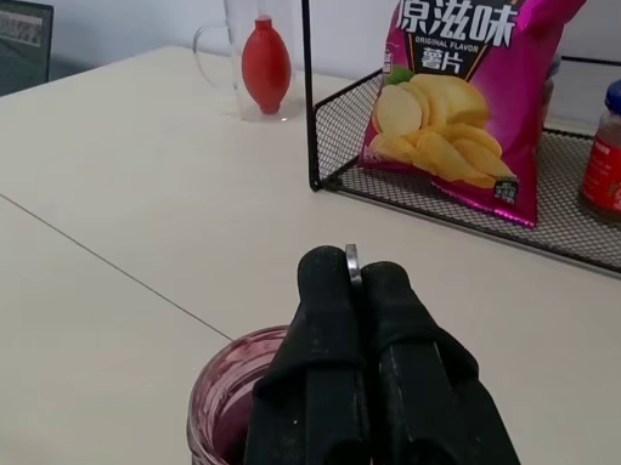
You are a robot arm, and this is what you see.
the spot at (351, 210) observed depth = 345 millimetres
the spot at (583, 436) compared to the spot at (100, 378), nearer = the spot at (583, 436)
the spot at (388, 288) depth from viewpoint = 85 millimetres
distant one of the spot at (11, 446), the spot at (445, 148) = the spot at (445, 148)
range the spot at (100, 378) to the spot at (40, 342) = 49 millimetres
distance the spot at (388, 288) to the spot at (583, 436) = 163 millimetres
